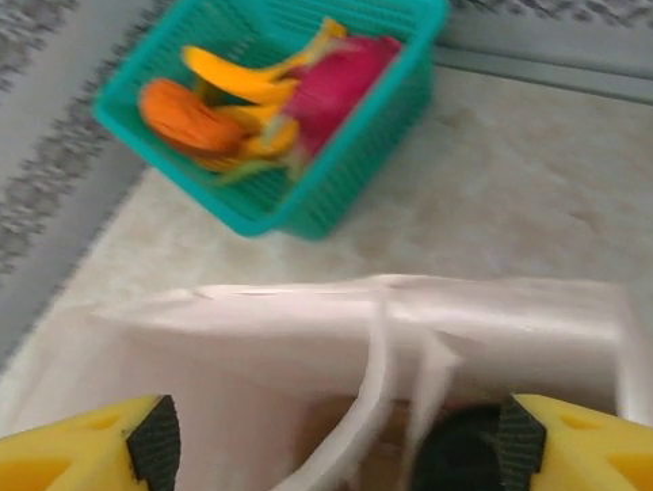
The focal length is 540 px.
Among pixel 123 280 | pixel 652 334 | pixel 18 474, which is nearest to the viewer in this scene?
pixel 18 474

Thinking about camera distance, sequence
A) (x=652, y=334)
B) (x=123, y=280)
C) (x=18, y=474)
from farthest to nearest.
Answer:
(x=123, y=280)
(x=652, y=334)
(x=18, y=474)

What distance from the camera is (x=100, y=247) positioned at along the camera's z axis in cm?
66.2

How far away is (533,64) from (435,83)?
9.4 centimetres

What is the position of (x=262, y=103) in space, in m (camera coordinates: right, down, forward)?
(-0.071, -0.156, 0.580)

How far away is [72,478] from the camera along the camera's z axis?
0.217 feet

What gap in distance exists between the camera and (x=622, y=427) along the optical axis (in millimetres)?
76

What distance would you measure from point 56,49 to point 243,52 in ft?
0.720

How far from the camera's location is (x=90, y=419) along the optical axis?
82 mm

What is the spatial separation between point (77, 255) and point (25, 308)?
91 mm

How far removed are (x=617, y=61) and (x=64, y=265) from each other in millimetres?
683

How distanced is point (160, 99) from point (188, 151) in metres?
0.074

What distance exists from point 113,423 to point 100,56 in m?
0.671

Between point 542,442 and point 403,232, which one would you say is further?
point 403,232

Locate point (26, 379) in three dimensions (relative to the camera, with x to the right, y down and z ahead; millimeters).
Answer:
(-342, 152, 617)

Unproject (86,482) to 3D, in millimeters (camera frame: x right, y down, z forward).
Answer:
(-29, 28, 65)

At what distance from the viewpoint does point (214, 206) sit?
445mm

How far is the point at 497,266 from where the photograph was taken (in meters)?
0.423

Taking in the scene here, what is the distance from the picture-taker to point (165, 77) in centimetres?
63.4

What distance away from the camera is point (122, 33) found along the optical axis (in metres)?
0.657

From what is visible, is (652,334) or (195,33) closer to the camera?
(652,334)

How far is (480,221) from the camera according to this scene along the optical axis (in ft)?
1.463

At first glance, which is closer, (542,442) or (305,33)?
(542,442)
